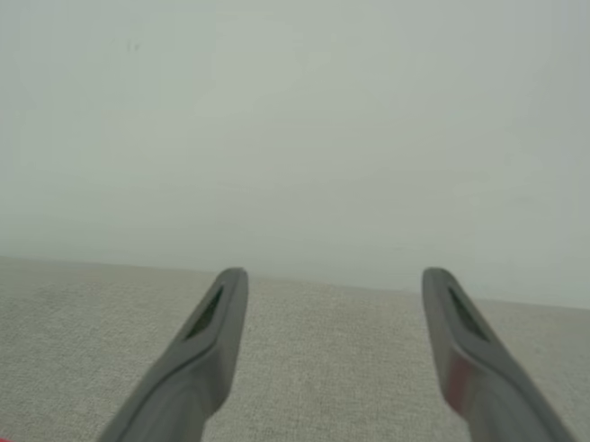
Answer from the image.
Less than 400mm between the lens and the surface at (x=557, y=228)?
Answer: no
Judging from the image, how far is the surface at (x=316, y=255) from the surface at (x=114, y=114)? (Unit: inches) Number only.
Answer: 14.3
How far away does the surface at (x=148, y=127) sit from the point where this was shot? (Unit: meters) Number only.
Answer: 0.675
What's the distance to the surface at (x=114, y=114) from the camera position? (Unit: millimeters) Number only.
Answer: 682
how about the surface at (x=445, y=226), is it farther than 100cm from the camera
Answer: no
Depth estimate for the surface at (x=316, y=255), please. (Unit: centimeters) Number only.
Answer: 67.5
